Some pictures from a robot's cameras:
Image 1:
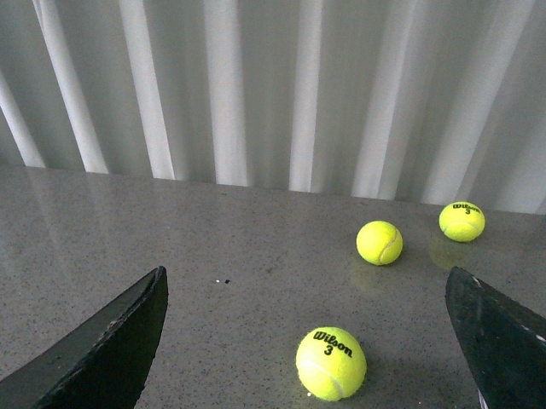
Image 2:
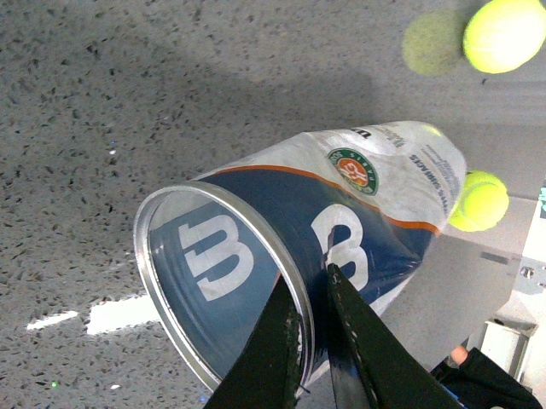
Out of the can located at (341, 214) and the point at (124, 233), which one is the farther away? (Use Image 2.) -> The point at (124, 233).
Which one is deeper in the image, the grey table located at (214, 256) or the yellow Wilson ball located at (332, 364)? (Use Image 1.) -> The grey table.
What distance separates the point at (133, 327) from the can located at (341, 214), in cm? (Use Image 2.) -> Around 11.3cm.
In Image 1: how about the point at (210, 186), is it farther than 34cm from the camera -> Yes.
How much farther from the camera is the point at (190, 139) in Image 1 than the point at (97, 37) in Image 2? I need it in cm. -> 59.0cm.
